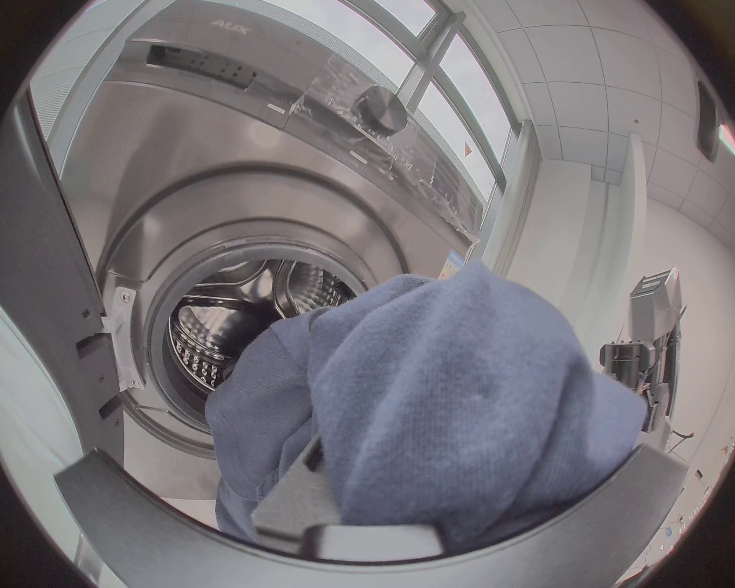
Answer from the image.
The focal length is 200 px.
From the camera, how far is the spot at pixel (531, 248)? It's 1.899 meters away.
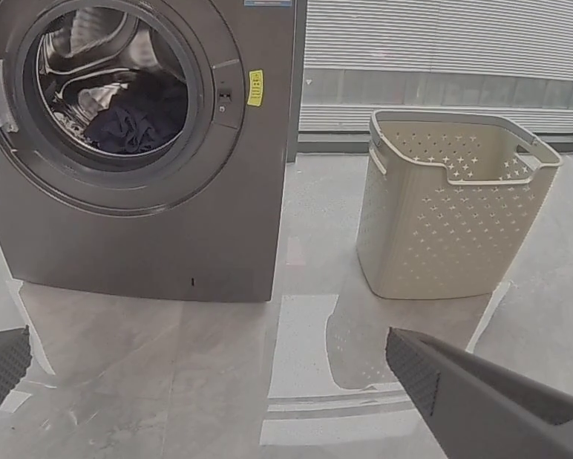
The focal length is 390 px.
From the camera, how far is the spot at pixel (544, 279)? It's 0.961 meters away.
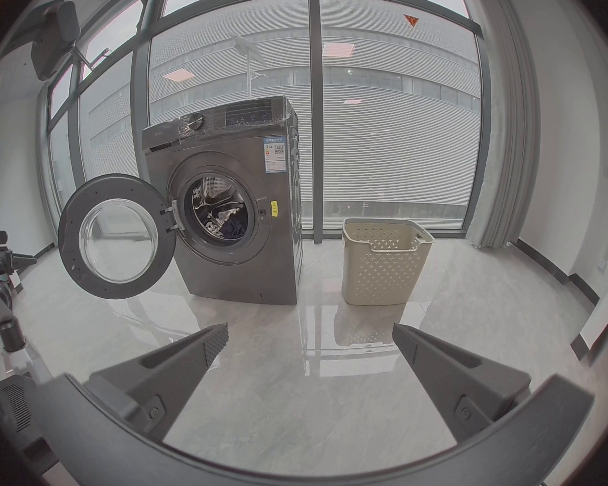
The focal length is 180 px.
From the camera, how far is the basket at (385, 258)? It's 0.658 meters away.
